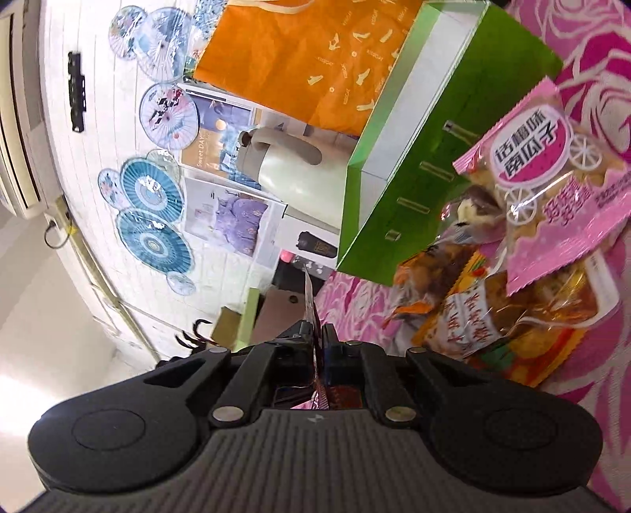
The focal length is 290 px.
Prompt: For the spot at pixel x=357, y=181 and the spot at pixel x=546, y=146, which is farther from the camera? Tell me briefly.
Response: The spot at pixel x=357, y=181 is farther.

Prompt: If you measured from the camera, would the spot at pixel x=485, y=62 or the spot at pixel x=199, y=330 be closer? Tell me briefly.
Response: The spot at pixel x=485, y=62 is the nearer one.

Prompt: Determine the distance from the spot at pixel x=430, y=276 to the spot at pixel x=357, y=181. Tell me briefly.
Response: It comes to 27.1 centimetres.

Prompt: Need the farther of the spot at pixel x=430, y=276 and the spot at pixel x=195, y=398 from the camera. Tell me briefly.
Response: The spot at pixel x=430, y=276 is the farther one.

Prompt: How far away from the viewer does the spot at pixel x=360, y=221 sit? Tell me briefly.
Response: 36.2 centimetres or so.

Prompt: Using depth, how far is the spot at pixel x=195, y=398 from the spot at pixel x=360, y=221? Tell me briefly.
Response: That's roughly 32.1 centimetres.

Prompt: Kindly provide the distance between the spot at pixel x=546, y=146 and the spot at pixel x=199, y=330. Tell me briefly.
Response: approx 127.3 centimetres

